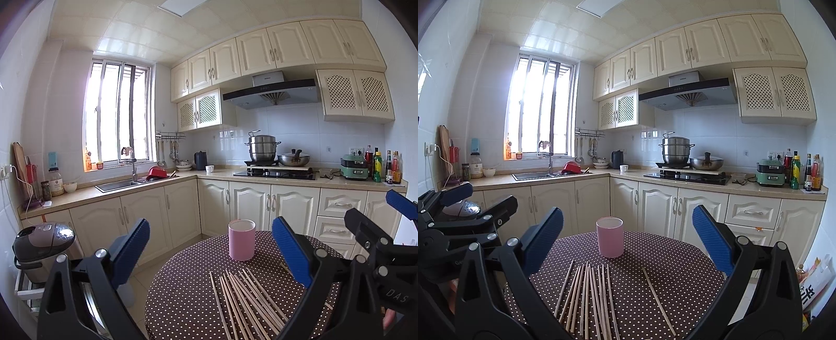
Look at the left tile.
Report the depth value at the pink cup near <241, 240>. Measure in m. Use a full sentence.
The estimated depth of the pink cup near <241, 240> from the camera is 0.430 metres.
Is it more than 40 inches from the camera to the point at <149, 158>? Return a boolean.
true
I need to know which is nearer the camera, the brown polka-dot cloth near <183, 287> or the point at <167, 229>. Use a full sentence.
When the brown polka-dot cloth near <183, 287> and the point at <167, 229> are compared by distance to the camera, the closer is the brown polka-dot cloth near <183, 287>.
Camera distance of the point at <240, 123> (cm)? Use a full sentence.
The depth of the point at <240, 123> is 206.3 centimetres.
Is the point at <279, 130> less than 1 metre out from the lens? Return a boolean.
false
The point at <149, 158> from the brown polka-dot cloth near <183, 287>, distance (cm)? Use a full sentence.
Measured in 3D, the distance from the point at <149, 158> to the brown polka-dot cloth near <183, 287> is 207.3 centimetres.
